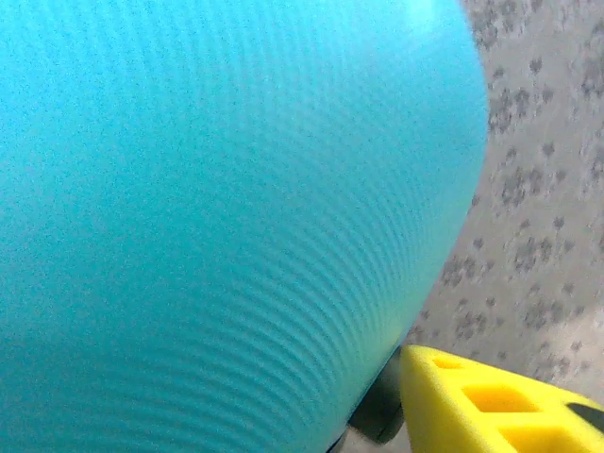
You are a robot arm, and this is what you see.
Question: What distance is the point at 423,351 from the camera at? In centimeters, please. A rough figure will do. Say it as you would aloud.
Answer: nine centimetres

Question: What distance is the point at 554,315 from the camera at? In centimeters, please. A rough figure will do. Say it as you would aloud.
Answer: forty-six centimetres

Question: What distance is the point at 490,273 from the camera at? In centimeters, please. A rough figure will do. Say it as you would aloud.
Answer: forty-six centimetres

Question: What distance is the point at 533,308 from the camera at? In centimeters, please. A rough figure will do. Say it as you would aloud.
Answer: forty-six centimetres

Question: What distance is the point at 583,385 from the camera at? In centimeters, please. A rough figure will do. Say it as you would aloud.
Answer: forty-eight centimetres

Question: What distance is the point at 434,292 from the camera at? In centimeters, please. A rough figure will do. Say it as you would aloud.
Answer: fifty centimetres

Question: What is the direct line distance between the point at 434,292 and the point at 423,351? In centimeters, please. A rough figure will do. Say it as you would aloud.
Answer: forty-four centimetres

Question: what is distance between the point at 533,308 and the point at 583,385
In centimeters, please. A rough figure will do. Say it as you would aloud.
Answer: thirteen centimetres

